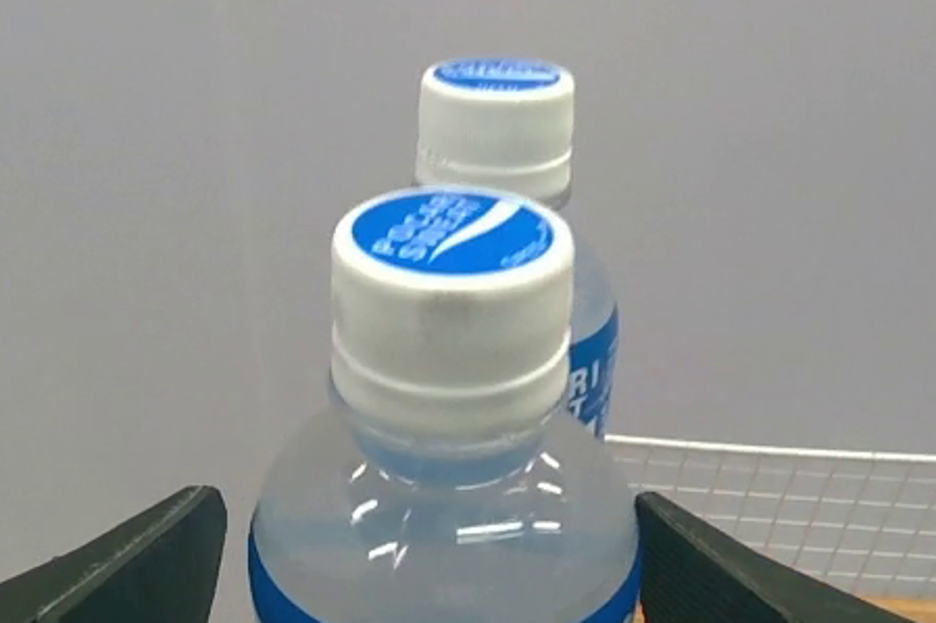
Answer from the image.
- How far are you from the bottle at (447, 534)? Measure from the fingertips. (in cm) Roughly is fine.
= 4
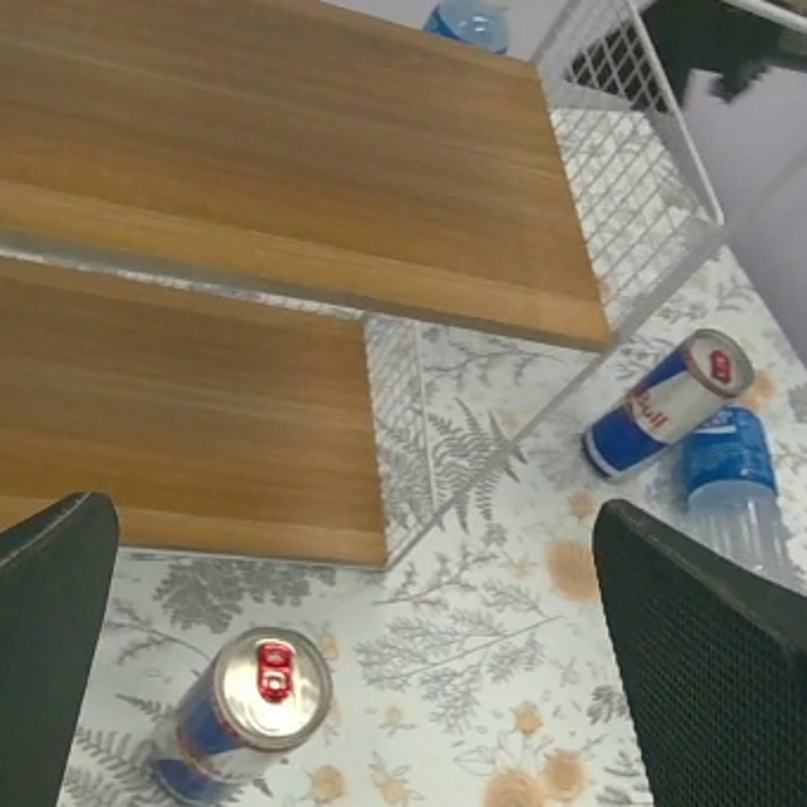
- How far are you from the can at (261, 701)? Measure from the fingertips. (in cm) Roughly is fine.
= 26
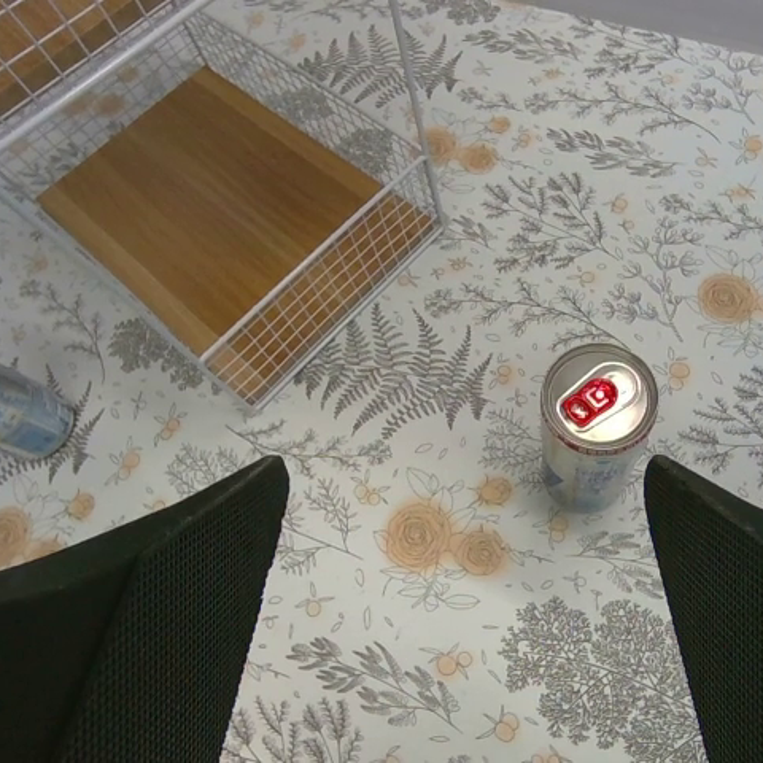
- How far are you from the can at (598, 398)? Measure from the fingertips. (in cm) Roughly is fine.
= 14
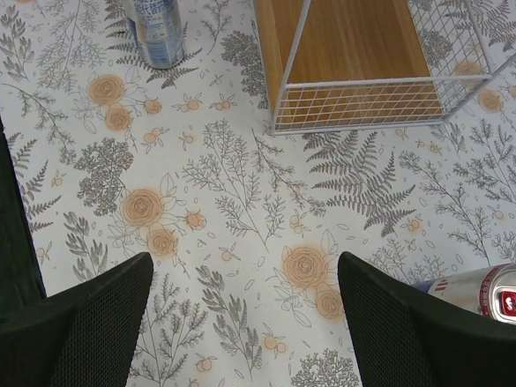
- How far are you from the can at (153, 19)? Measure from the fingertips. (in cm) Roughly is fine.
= 28
